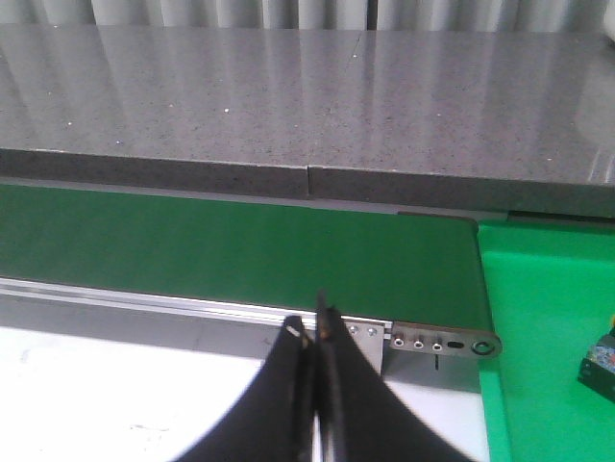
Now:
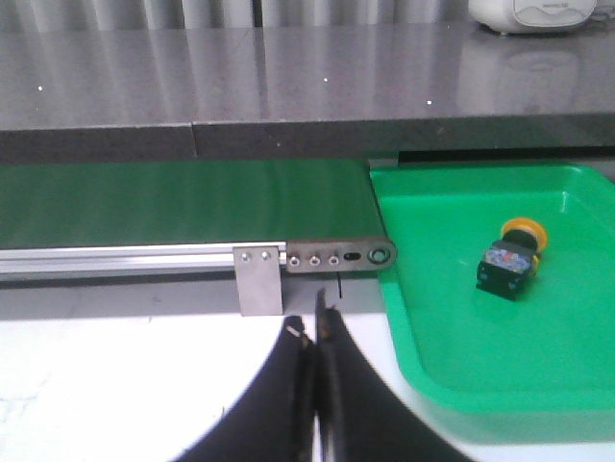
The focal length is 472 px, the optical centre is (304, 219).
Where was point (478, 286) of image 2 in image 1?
[579, 379]
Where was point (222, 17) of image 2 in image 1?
[335, 14]
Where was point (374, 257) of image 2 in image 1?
[477, 348]
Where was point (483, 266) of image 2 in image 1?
[588, 363]
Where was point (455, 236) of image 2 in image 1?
[561, 310]
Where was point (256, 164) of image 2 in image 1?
[365, 218]
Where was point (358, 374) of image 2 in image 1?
on the gripper
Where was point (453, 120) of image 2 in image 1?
[574, 187]
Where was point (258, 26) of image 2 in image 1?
[371, 29]
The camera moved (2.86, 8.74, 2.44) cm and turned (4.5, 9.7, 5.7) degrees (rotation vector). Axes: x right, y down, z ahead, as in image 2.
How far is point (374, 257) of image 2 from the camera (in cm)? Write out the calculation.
Same point in image 1: (477, 348)
Lens distortion: small
Corrected for the turn = (477, 348) rotated by (-4.5, -9.7, -5.7) degrees = (407, 368)
Parallax in y = 368 − 257 = 111 px
Pixels from centre = 368 − 219 = 149 px
Depth = (focal length × move down − pixels from centre × move ahead) / parallax = (472 × 8.74 − 149 × 2.44) / 111 = (4125.28 − 363.56) / 111 = 3761.72 / 111 = 33.9 cm
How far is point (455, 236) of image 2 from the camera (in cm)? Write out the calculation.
Same point in image 1: (561, 310)
Lens distortion: small
Corrected for the turn = (561, 310) rotated by (-4.5, -9.7, -5.7) degrees = (477, 320)
Parallax in y = 320 − 236 = 84 px
Pixels from centre = 320 − 219 = 101 px
Depth = (focal length × move down − pixels from centre × move ahead) / parallax = (472 × 8.74 − 101 × 2.44) / 84 = (4125.28 − 246.44) / 84 = 3878.84 / 84 = 46.2 cm
